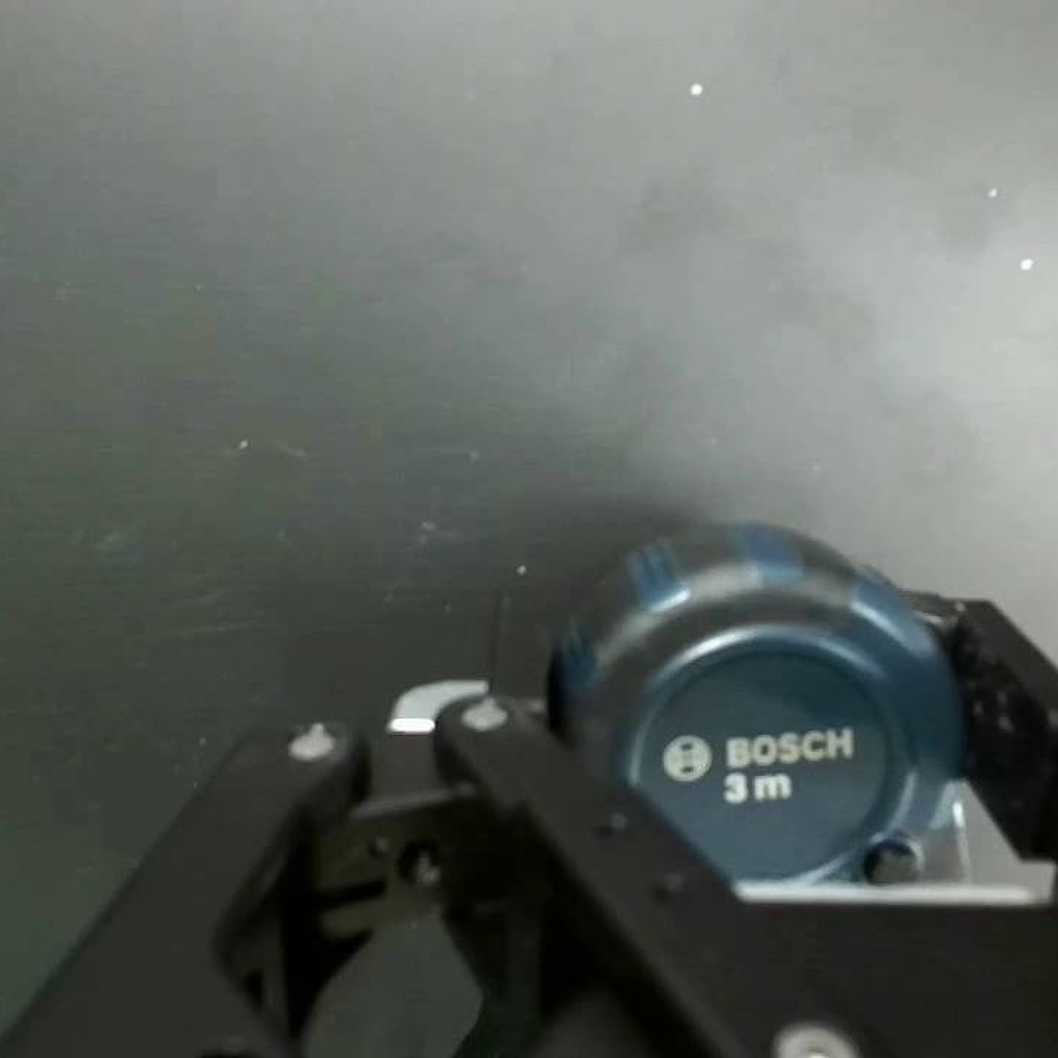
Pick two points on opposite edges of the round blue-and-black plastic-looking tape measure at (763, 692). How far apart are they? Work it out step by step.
Real size ≈ 5.7 cm
Edges: (619, 569), (926, 831)
Size in pixels = √((926 - 619)² + (831 - 569)²) = 404 px
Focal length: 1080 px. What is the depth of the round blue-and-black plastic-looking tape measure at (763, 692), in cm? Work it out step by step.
Distance = focal length · real size / size in pixels = 1080 · 5.7 / 404 = 15.2 cm
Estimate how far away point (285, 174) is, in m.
0.183
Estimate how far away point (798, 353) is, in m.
0.190
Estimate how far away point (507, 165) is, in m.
0.183
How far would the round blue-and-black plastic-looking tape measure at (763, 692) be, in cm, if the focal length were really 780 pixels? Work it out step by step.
Distance = focal length · real size / size in pixels = 780 · 5.7 / 404 = 11.0 cm
